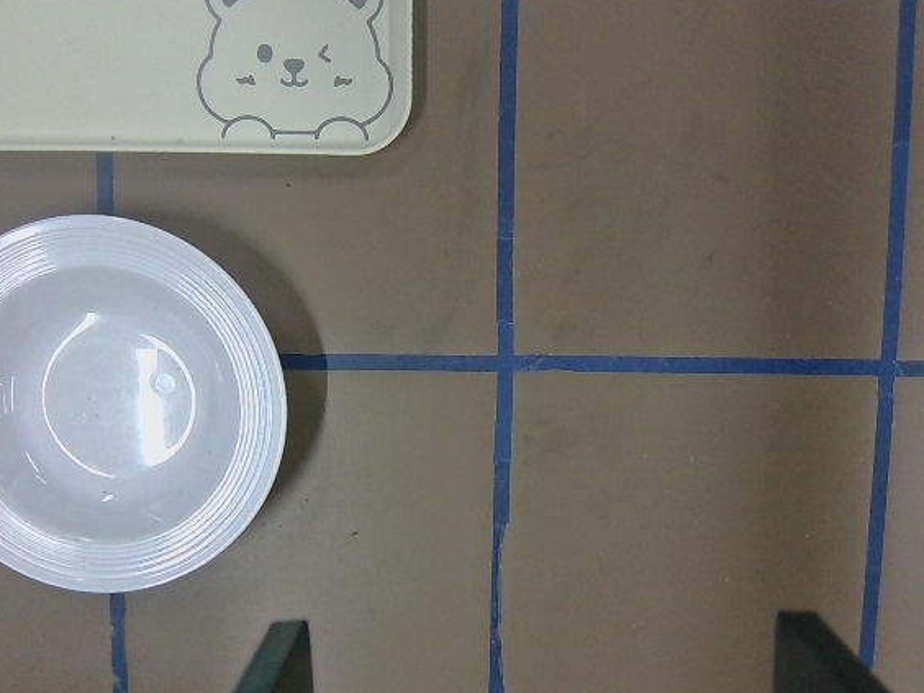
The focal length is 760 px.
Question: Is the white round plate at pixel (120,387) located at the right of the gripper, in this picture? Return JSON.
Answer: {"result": false}

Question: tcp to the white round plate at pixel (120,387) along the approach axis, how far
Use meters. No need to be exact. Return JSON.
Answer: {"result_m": 0.31}

